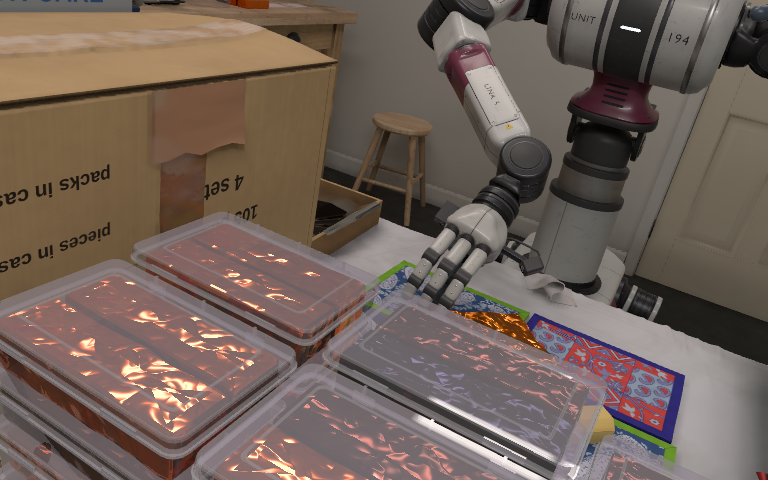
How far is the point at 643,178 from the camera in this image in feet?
9.155

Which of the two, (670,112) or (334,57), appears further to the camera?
(334,57)

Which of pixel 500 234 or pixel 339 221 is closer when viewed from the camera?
pixel 500 234

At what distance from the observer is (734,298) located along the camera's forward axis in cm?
276.6

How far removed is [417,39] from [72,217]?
9.304ft

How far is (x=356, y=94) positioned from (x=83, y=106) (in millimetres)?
2993

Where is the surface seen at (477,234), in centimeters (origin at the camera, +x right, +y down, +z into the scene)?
(11.6, -0.7, 77.3)

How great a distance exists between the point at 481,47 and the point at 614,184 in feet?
1.830

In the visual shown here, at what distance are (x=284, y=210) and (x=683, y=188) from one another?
2.473 metres

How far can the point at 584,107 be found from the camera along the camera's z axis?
1.273 meters

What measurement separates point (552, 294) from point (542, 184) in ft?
0.580

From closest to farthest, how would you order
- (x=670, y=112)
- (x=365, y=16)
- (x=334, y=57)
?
(x=670, y=112) < (x=334, y=57) < (x=365, y=16)

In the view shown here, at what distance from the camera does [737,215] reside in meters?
2.664

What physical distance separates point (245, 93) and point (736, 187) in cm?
261.4

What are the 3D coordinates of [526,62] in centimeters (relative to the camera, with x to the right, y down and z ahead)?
(65.6, -81.8, 287.7)

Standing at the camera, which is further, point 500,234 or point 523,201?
point 523,201

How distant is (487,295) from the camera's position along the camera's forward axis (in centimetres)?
89.7

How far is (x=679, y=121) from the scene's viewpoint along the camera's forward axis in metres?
2.641

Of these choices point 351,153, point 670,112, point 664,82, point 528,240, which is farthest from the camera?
point 351,153

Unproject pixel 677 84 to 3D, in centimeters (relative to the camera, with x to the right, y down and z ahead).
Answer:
(54.0, -28.6, 115.0)

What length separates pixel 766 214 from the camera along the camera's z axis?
260.8 centimetres

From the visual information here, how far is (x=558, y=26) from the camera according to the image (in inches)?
46.19

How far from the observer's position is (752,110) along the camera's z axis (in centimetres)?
251.9
